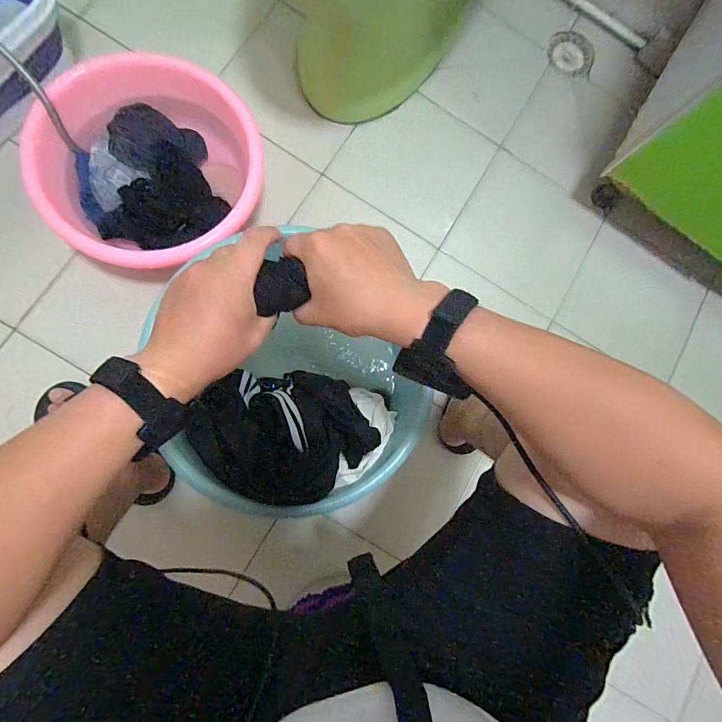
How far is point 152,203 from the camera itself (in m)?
0.729

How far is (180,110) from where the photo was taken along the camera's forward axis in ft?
2.380

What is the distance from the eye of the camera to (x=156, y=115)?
28.46 inches

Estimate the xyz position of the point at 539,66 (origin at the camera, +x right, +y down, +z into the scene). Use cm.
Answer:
(44.7, -73.8, 98.5)

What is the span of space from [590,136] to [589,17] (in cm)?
34.9

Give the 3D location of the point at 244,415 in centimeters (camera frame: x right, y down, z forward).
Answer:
(-18.1, 8.6, 61.2)

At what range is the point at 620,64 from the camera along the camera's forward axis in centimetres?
101.7

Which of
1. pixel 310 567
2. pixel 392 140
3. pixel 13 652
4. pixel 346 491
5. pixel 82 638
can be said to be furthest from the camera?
pixel 392 140

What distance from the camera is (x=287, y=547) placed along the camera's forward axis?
29.29 inches

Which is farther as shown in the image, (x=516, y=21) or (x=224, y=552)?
(x=516, y=21)

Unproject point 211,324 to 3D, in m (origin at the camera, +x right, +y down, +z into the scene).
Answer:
(-0.115, -0.028, 0.304)

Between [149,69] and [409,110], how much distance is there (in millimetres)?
527

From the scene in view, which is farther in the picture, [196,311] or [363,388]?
[363,388]

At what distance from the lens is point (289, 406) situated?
0.626 metres

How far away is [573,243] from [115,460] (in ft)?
3.305

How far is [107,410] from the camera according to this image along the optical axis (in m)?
0.259

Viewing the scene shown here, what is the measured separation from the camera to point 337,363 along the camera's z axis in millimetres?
756

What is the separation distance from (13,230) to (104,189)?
11.67 inches

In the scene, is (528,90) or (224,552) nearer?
(224,552)

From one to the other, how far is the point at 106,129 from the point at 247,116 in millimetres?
259

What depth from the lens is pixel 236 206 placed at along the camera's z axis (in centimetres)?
67.1

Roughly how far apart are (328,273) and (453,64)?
3.021ft

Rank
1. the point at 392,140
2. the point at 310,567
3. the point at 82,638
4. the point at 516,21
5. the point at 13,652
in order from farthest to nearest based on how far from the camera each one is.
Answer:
1. the point at 516,21
2. the point at 392,140
3. the point at 310,567
4. the point at 82,638
5. the point at 13,652
